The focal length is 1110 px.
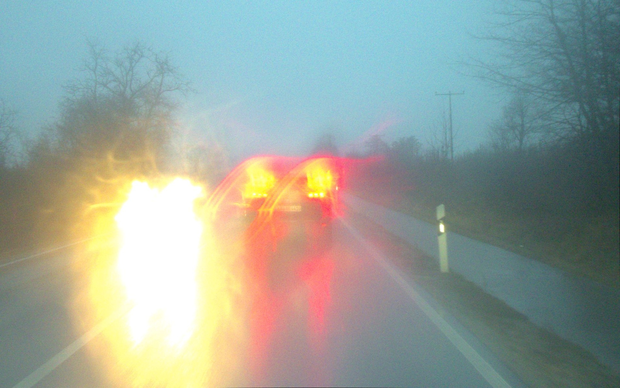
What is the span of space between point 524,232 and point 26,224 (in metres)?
16.2

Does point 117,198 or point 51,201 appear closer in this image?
point 51,201

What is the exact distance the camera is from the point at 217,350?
966cm

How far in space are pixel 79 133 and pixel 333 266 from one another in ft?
104

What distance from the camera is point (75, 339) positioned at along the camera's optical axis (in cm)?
956

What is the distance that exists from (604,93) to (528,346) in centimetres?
2461

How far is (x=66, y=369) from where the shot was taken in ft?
28.7

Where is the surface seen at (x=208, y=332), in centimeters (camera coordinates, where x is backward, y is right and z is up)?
(-1073, -96, -137)

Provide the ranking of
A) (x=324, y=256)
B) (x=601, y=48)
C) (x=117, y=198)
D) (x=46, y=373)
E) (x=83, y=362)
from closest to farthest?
(x=46, y=373) → (x=83, y=362) → (x=324, y=256) → (x=601, y=48) → (x=117, y=198)

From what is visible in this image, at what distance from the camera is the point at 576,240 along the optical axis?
22.9m

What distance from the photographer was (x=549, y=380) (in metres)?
8.88

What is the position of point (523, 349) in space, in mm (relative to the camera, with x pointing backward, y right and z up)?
(-10323, 2016, -1474)

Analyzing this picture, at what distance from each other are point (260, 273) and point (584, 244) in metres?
6.90

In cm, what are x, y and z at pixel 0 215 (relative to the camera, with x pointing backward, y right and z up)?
(-3380, -938, -76)

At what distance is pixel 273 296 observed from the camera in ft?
68.7

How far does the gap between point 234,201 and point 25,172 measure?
1870cm

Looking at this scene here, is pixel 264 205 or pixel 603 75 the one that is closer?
pixel 264 205

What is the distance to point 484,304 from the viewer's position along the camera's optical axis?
44.0ft

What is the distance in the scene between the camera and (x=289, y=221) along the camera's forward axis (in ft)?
68.4

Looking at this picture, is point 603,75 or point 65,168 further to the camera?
point 65,168

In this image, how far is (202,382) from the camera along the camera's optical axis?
8171mm

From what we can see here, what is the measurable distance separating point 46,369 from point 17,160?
1158 inches

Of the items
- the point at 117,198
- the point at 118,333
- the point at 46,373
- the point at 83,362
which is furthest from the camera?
the point at 117,198
